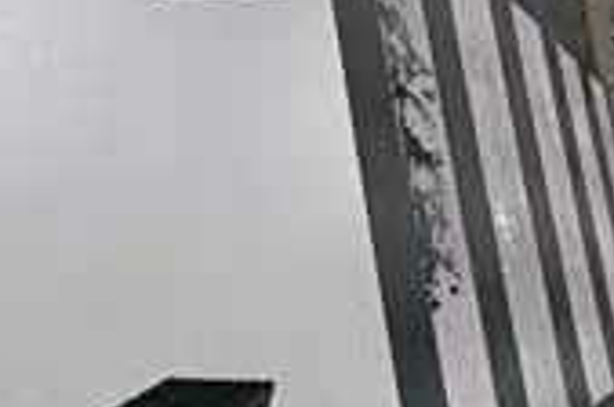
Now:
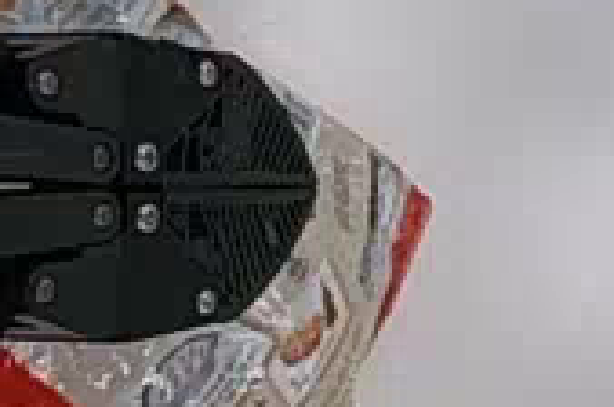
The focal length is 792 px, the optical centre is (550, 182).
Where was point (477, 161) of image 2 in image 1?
[172, 38]
